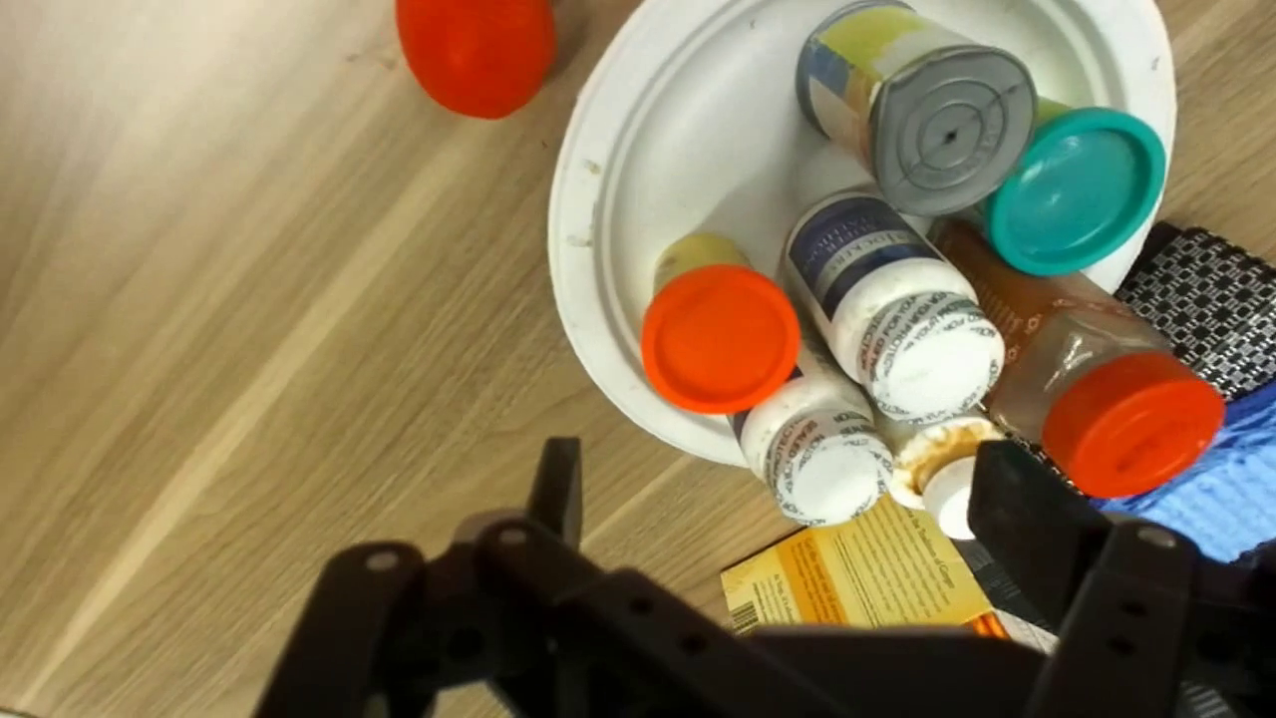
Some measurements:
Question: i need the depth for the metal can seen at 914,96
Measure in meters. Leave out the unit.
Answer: 0.187

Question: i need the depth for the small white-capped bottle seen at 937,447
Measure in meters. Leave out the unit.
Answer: 0.228

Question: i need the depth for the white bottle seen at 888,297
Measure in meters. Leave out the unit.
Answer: 0.209

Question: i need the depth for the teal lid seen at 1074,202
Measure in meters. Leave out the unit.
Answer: 0.224

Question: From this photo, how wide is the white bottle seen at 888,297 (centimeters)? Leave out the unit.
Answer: 4.2

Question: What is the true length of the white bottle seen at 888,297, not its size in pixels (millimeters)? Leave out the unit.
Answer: 83

